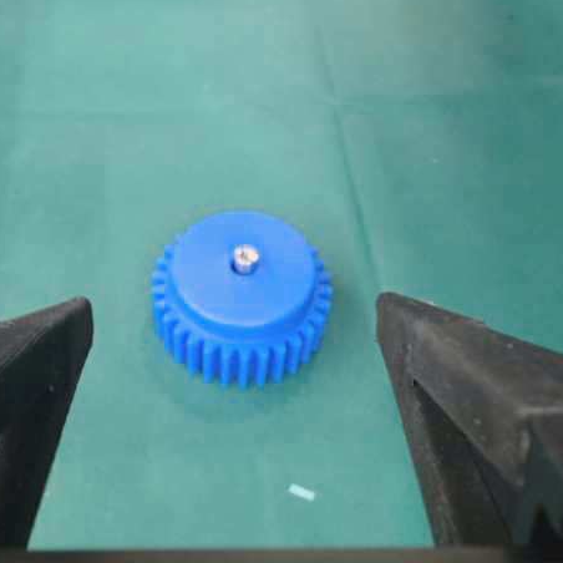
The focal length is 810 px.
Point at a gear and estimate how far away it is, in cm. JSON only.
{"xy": [242, 289], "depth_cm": 38.8}
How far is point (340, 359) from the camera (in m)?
0.416
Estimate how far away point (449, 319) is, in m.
0.131
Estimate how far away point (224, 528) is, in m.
0.361
